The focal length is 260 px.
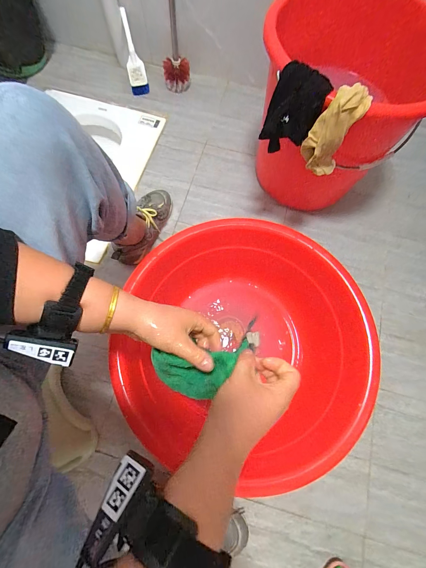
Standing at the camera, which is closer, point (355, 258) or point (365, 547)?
point (365, 547)

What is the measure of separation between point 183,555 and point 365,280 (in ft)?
2.302

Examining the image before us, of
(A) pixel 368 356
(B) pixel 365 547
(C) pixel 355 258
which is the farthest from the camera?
(C) pixel 355 258

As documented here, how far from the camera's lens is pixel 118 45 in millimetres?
848

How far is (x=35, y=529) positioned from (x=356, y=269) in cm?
76.9

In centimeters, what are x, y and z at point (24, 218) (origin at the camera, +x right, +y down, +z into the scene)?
(-20.0, -7.0, 27.7)

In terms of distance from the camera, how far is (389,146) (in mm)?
555

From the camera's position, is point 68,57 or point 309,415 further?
point 68,57

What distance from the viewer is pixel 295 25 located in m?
0.539

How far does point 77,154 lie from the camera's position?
29.3cm

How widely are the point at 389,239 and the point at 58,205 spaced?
79.1cm

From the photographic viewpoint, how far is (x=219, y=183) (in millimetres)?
781

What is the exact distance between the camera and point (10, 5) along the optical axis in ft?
2.476

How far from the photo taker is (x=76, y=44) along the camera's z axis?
86.5 cm

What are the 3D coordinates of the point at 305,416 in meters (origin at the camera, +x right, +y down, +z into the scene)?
(0.173, 0.247, 0.487)

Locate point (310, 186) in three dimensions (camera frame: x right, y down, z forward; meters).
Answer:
(0.259, -0.259, 0.690)

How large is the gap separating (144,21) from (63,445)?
4.006 ft

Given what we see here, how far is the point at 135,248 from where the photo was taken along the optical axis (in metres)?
0.634

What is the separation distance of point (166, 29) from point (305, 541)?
4.746 ft

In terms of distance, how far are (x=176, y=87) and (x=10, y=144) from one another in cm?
77.3

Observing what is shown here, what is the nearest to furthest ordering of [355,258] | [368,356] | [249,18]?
[368,356], [355,258], [249,18]

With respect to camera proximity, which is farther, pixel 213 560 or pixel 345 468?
pixel 345 468

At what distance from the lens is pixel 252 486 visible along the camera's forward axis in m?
0.398
